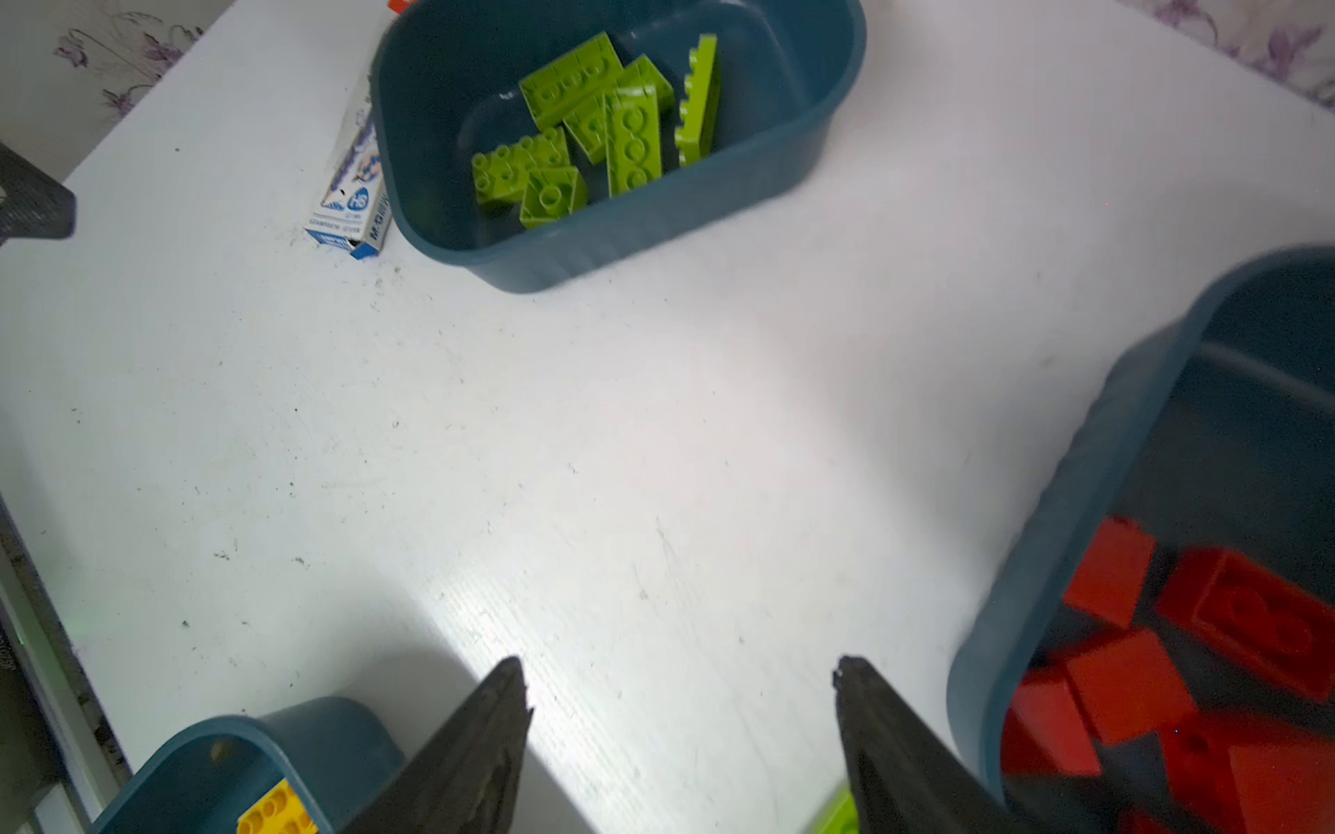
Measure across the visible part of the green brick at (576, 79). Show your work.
Actual size ≈ 6.5 cm
Edge pixels: (528, 108), (617, 55)
Apparent size = √((617 − 528)² + (108 − 55)²) = 104 px
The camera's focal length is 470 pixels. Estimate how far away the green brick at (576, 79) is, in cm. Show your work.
Depth = focal length × actual size / apparent size = 470 × 6.5 / 104 = 29.4 cm
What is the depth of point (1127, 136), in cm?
25.1
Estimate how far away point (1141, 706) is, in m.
0.188
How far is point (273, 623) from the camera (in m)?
0.279
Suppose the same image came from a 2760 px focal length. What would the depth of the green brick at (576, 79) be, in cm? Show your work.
Depth = focal length × actual size / apparent size = 2760 × 6.5 / 104 = 172.5 cm
